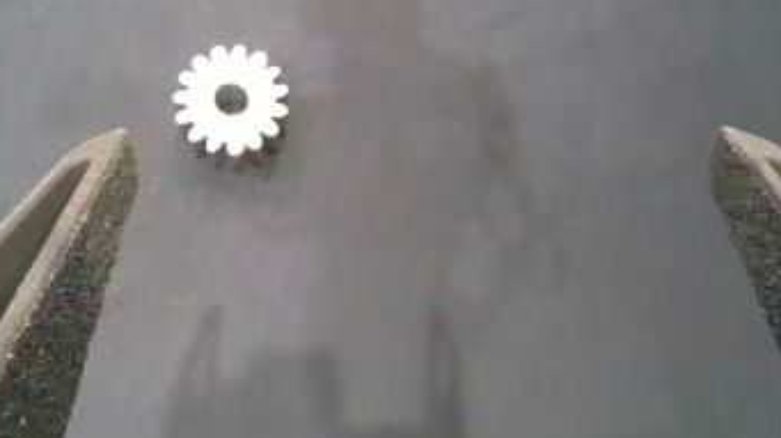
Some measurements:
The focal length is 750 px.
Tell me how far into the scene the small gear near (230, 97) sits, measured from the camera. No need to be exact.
349 mm
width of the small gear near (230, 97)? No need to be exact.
48 mm
